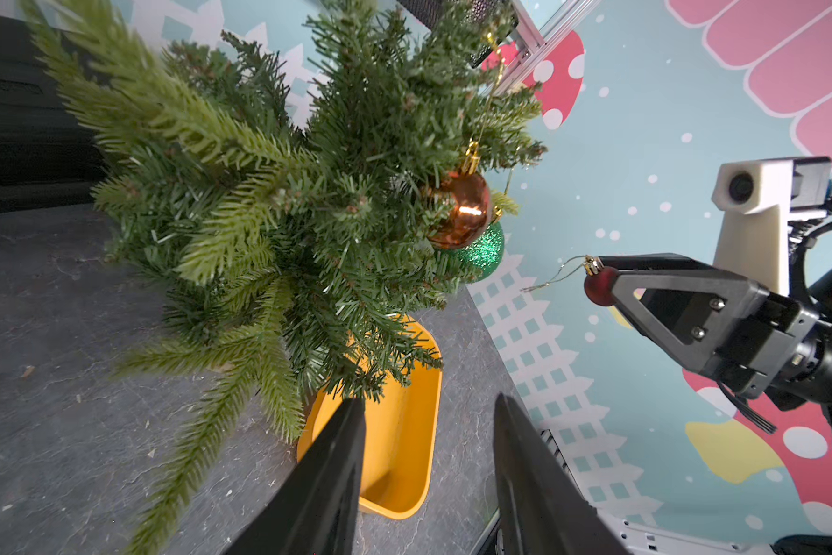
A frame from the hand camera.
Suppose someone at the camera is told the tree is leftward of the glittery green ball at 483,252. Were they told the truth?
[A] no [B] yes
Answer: B
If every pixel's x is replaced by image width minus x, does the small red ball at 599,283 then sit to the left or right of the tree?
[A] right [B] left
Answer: B
